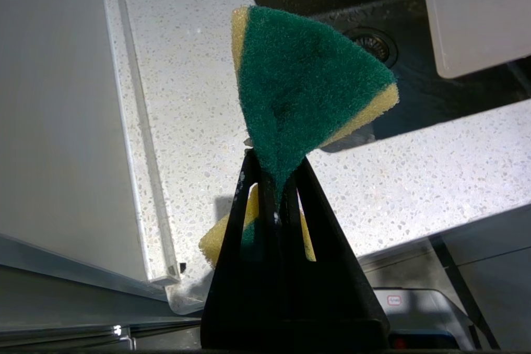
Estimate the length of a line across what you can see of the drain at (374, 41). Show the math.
Actual size ≈ 10.3 cm
Endpoints: (356, 28), (397, 58)
Apparent size = √((397 - 356)² + (58 - 28)²) = 51 px
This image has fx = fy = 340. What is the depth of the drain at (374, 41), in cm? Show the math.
Depth = focal length · actual size / apparent size = 340 · 10.3 / 51 = 68.7 cm
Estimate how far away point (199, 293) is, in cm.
28.3
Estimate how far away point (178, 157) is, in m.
0.34
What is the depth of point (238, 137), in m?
0.35
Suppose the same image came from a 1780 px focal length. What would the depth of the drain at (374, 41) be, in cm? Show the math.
Depth = focal length · actual size / apparent size = 1780 · 10.3 / 51 = 359.5 cm
